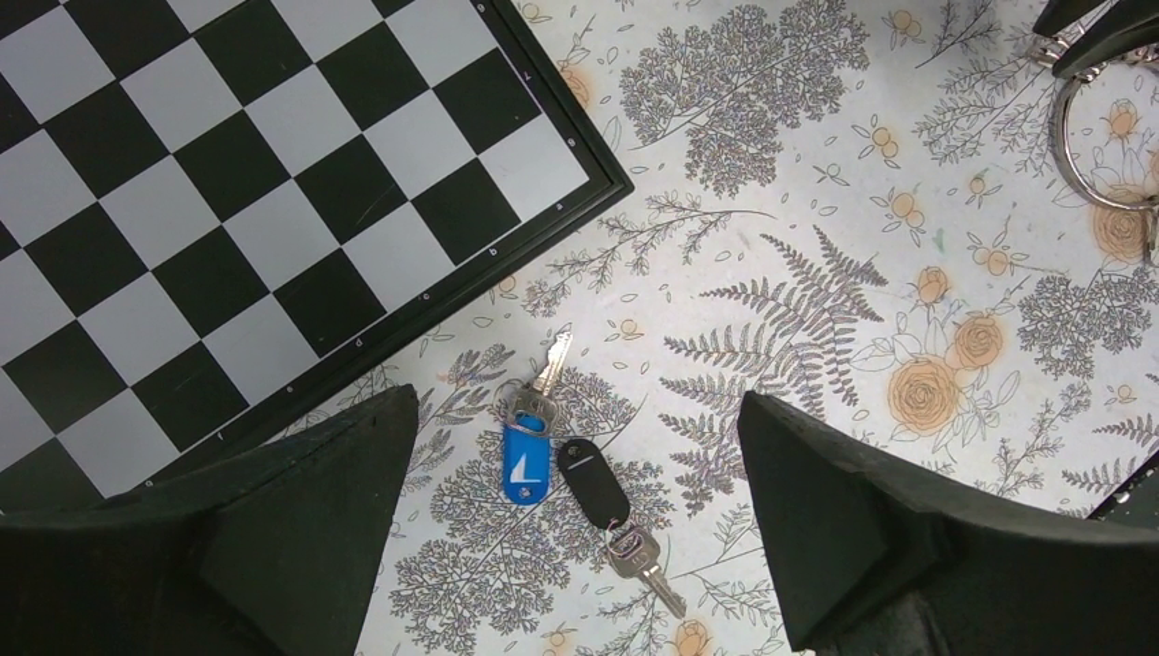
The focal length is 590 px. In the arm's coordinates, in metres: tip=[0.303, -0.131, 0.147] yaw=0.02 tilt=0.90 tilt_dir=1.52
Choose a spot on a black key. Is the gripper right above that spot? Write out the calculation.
Black key: pixel (581, 463)
Spot straight below the gripper: (551, 379)
Error right in the picture: about 0.015 m
Error up in the picture: about -0.040 m
Picture right, in the arm's axes = (cos(yaw), sin(yaw)) = (cos(0.02), sin(0.02)) = (1.000, 0.020)
Picture up, in the arm's axes = (-sin(yaw), cos(yaw)) = (-0.020, 1.000)
Move = error right * picture right + error up * picture up = 0.015 * (1.000, 0.020) + (-0.040) * (-0.020, 1.000) = (0.016, -0.040) m
Goal = tip + move = (0.303, -0.131) + (0.016, -0.040) = (0.319, -0.171) m
Length of the move = sqrt(0.016^2 + (-0.040)^2) = 0.043 m
Lined up (within 0.02 m)? 0.043 >= 0.02, so no
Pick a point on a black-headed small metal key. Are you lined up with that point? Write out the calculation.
Black-headed small metal key: pixel (633, 550)
Spot straight below the gripper: (551, 379)
Error right in the picture: about 0.041 m
Error up in the picture: about -0.084 m
Picture right, in the arm's axes = (cos(yaw), sin(yaw)) = (cos(0.02), sin(0.02)) = (1.000, 0.020)
Picture up, in the arm's axes = (-sin(yaw), cos(yaw)) = (-0.020, 1.000)
Move = error right * picture right + error up * picture up = 0.041 * (1.000, 0.020) + (-0.084) * (-0.020, 1.000) = (0.043, -0.083) m
Goal = tip + move = (0.303, -0.131) + (0.043, -0.083) = (0.346, -0.214) m
Length of the move = sqrt(0.043^2 + (-0.083)^2) = 0.093 m
Lined up (within 0.02 m)? 0.093 >= 0.02, so no
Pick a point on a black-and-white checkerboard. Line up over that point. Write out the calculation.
Black-and-white checkerboard: pixel (291, 164)
Spot straight below the gripper: (551, 379)
Error right in the picture: about -0.113 m
Error up in the picture: about 0.093 m
Picture right, in the arm's axes = (cos(yaw), sin(yaw)) = (cos(0.02), sin(0.02)) = (1.000, 0.020)
Picture up, in the arm's axes = (-sin(yaw), cos(yaw)) = (-0.020, 1.000)
Move = error right * picture right + error up * picture up = -0.113 * (1.000, 0.020) + 0.093 * (-0.020, 1.000) = (-0.115, 0.091) m
Goal = tip + move = (0.303, -0.131) + (-0.115, 0.091) = (0.188, -0.040) m
Length of the move = sqrt((-0.115)^2 + 0.091^2) = 0.147 m
Lined up before moving (within 0.02 m)? 0.147 >= 0.02, so no
